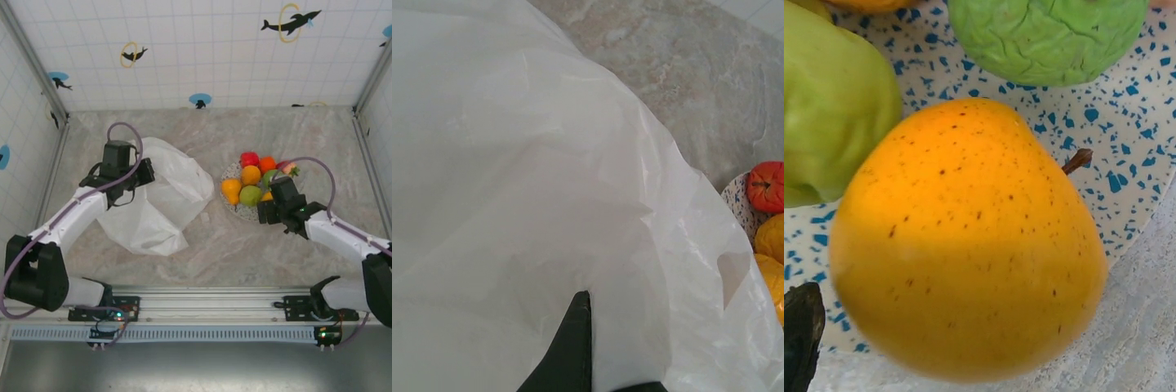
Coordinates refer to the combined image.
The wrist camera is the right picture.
What is the true 3D distance from the yellow fruit at (968, 243) to the speckled plate at (1131, 121) in millimeters?
117 millimeters.
Is it the speckled plate at (1131, 121) or the yellow fruit at (968, 243) that's closer to the camera?
The yellow fruit.
How wide does the yellow fruit at (968, 243) measure in millimeters?
61 millimeters.
